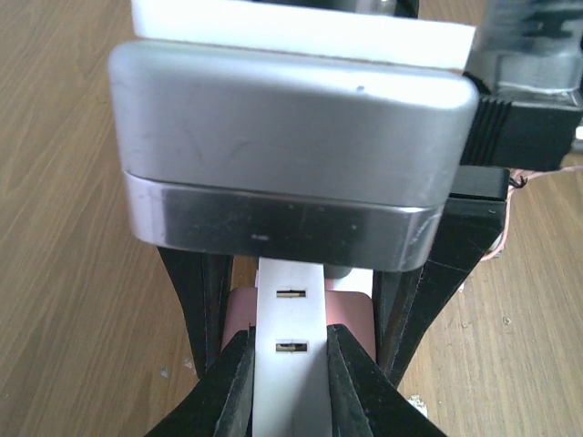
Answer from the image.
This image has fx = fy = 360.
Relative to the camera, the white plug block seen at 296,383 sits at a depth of 7.5 centimetres.
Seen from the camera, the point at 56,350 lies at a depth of 22.0 centimetres.
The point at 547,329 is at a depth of 22.3 centimetres.
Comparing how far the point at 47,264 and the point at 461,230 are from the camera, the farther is the point at 47,264.
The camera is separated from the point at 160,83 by 5.8 centimetres.
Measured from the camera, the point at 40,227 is 26.4 centimetres away.
